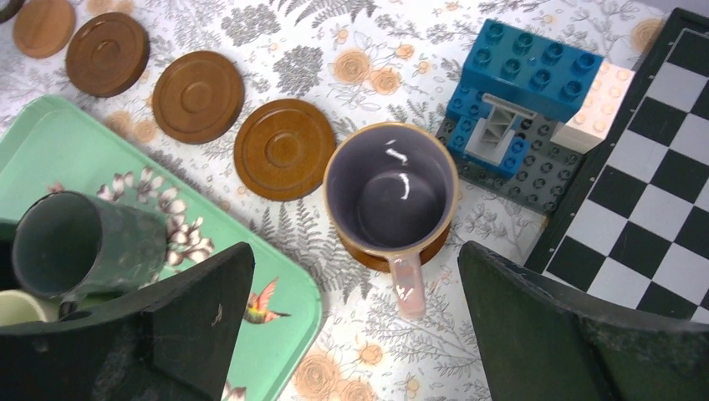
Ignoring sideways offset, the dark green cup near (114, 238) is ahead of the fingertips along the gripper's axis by 3.7 inches.
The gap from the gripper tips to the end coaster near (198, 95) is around 13.6 inches.
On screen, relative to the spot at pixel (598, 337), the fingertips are higher.
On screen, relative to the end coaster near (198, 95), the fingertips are lower.
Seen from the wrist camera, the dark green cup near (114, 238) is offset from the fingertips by 8.2 inches left.
